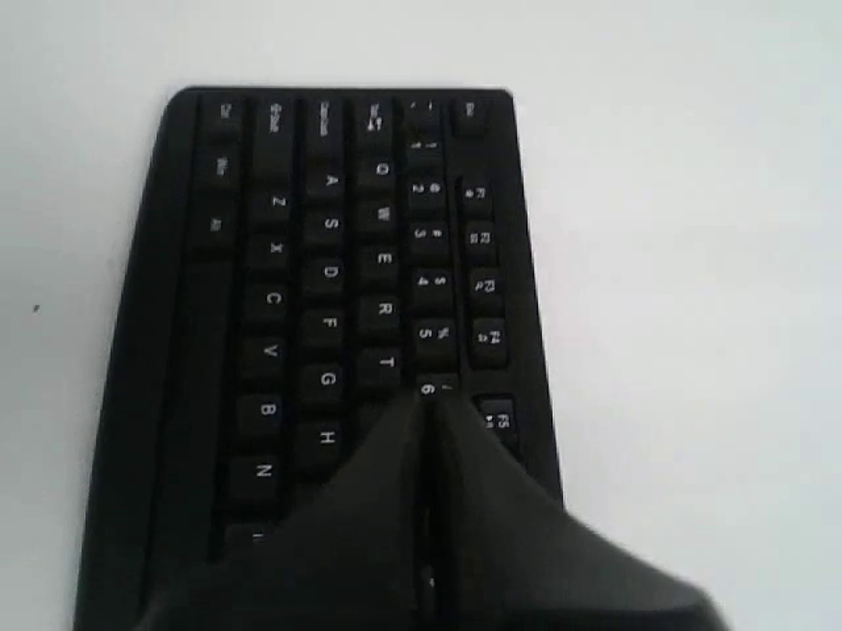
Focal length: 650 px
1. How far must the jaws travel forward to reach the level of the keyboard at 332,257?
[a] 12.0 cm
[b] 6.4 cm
a
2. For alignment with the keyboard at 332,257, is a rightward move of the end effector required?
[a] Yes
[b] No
b
